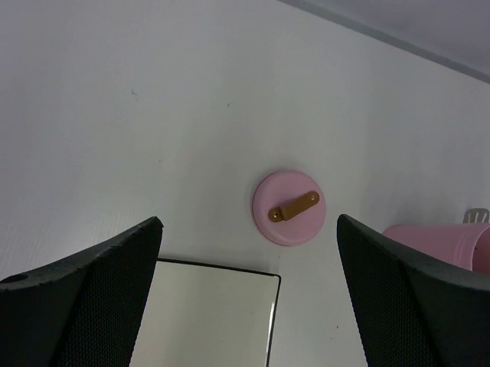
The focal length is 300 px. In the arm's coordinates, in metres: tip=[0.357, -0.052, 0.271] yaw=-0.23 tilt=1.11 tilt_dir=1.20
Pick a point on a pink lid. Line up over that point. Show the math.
Pink lid: at (281, 187)
Spot straight below the gripper: (192, 238)
Offset right in the image ~ 0.115 m
Offset up in the image ~ 0.069 m
Image right, in the arm's axes = (cos(yaw), sin(yaw)) = (cos(-0.23), sin(-0.23)) = (0.974, -0.228)
Image up, in the arm's axes = (-sin(yaw), cos(yaw)) = (0.228, 0.974)
Move = offset right * image right + offset up * image up = 0.115 * (0.974, -0.228) + 0.069 * (0.228, 0.974) = (0.128, 0.041) m
Target = tip + move = (0.357, -0.052) + (0.128, 0.041) = (0.485, -0.011) m
Distance to move = sqrt(0.128**2 + 0.041**2) = 0.134 m
Lined up already (within 0.02 m)? 0.134 >= 0.02, so no
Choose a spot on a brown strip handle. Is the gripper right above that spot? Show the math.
Brown strip handle: at (286, 212)
Spot straight below the gripper: (192, 238)
Offset right in the image ~ 0.118 m
Offset up in the image ~ 0.035 m
Image right, in the arm's axes = (cos(yaw), sin(yaw)) = (cos(-0.23), sin(-0.23)) = (0.974, -0.228)
Image up, in the arm's axes = (-sin(yaw), cos(yaw)) = (0.228, 0.974)
Move = offset right * image right + offset up * image up = 0.118 * (0.974, -0.228) + 0.035 * (0.228, 0.974) = (0.123, 0.007) m
Target = tip + move = (0.357, -0.052) + (0.123, 0.007) = (0.480, -0.045) m
Distance to move = sqrt(0.123**2 + 0.007**2) = 0.123 m
Lined up (within 0.02 m)? 0.123 >= 0.02, so no
